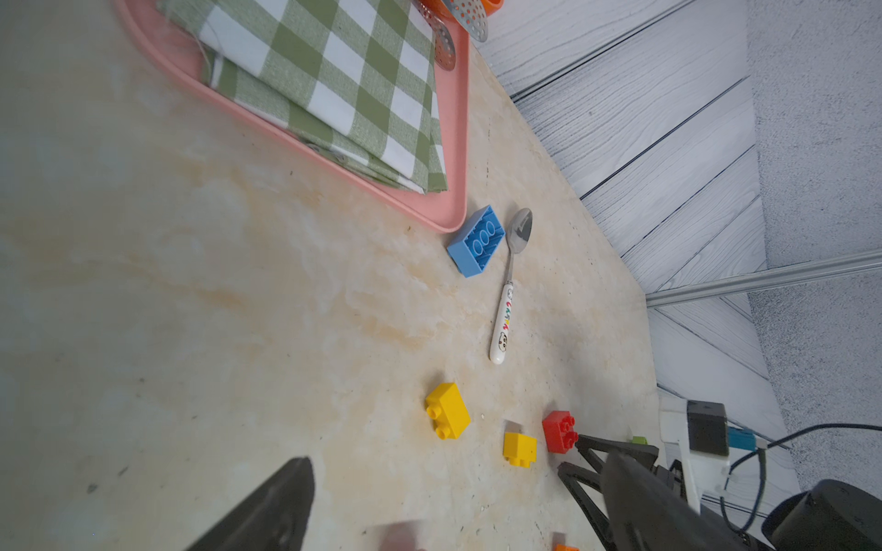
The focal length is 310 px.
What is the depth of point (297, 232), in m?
0.177
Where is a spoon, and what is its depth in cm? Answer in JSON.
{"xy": [522, 222], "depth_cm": 36.0}
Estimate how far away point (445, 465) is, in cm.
22.7
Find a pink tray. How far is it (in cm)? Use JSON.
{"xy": [166, 44], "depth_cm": 14.4}
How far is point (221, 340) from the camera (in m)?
0.142
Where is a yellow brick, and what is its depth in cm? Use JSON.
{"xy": [445, 408], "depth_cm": 21.8}
